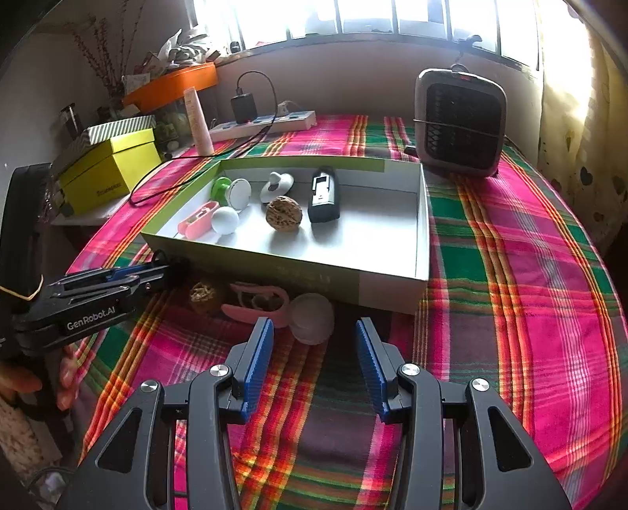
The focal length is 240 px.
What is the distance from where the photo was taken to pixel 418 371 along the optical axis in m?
0.074

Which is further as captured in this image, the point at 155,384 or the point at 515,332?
the point at 515,332

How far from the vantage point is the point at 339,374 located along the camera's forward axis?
0.406 feet

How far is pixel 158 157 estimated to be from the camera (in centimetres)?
46.7

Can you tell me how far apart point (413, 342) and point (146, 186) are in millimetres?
486

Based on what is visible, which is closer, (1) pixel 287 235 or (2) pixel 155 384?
(2) pixel 155 384

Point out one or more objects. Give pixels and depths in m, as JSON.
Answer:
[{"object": "pale tube", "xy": [199, 121], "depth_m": 0.366}, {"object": "white ball", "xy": [312, 318], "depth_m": 0.133}, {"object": "grey heater", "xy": [459, 121], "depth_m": 0.211}, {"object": "power strip", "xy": [266, 121], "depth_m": 0.442}, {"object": "yellow box", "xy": [113, 168], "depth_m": 0.340}]

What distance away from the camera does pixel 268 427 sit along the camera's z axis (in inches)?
4.10

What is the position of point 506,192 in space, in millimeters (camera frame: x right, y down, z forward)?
(245, -82, 230)

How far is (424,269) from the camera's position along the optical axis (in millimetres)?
124

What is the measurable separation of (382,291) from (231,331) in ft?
0.330

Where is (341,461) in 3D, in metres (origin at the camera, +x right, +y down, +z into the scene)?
(0.014, 0.103, 0.088)

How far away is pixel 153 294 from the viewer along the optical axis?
182 mm

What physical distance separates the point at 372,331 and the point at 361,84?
1.993 ft

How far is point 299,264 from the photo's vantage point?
14.0 centimetres

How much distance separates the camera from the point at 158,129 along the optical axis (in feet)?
1.670

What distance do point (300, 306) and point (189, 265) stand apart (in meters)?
0.113

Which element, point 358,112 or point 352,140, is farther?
point 358,112
